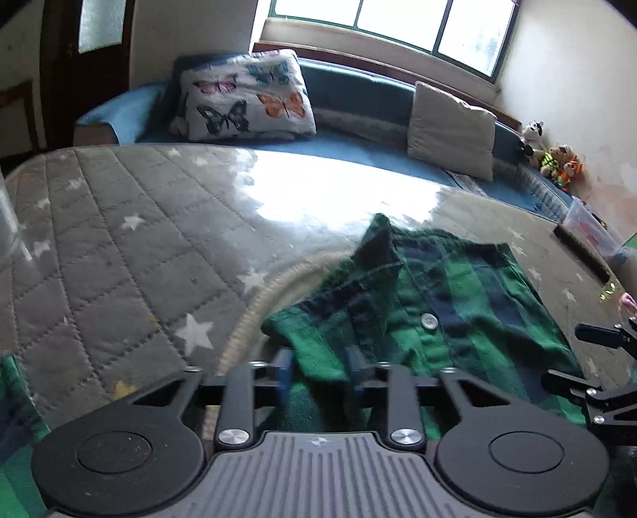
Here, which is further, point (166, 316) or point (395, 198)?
point (395, 198)

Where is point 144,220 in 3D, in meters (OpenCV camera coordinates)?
(-0.158, -0.053, 0.228)

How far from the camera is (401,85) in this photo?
4.466 ft

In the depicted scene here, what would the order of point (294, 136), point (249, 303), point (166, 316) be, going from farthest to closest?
point (294, 136) → point (249, 303) → point (166, 316)

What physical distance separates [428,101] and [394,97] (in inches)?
7.79

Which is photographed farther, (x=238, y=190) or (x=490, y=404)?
(x=238, y=190)

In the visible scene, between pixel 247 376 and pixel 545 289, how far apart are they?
14.32 inches

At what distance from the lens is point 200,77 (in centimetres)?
106.3

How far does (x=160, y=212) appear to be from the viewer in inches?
9.43

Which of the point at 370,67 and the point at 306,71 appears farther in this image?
the point at 370,67

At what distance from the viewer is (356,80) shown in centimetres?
132.8

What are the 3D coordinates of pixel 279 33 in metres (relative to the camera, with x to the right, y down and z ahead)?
(-0.306, -1.808, 1.592)

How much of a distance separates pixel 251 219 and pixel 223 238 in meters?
0.036

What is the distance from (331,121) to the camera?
145.9 centimetres

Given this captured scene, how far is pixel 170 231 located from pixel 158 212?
34 mm

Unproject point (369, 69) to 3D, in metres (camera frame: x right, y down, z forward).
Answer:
(0.321, -1.402, 1.590)

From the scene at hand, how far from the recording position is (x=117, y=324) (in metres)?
0.157

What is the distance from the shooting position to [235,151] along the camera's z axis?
35.3 cm

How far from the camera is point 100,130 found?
0.773 metres

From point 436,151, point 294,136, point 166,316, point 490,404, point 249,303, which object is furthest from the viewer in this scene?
point 436,151

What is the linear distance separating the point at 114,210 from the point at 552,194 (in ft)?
6.512

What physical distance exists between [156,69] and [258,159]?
1.669 m

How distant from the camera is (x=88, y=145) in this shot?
79.2cm
